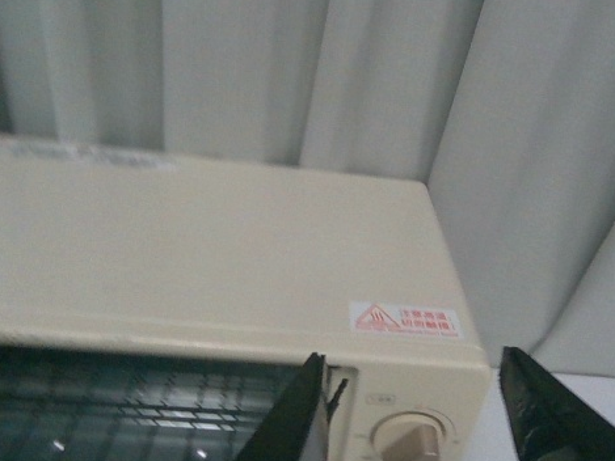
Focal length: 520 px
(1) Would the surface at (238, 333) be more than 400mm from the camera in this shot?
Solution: Nope
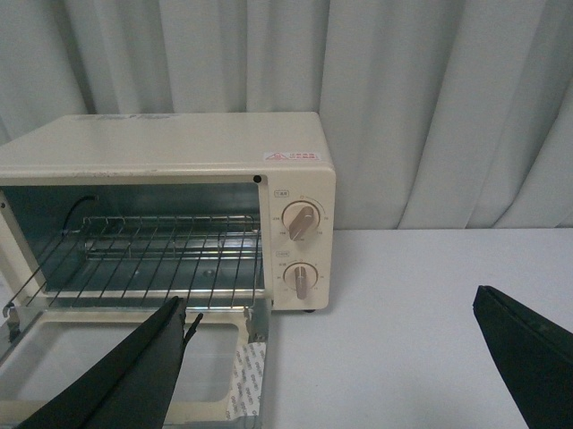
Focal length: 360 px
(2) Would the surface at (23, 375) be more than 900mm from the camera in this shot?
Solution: Nope
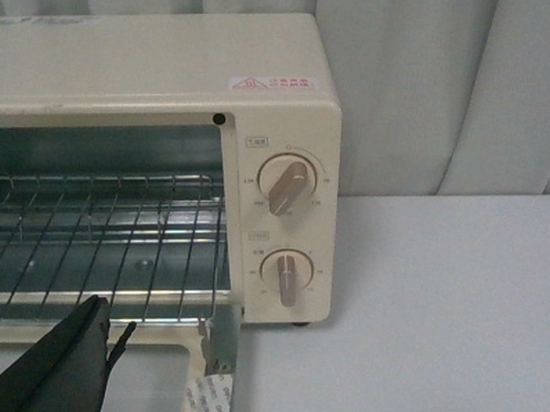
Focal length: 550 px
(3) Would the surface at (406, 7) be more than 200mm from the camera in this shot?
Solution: Yep
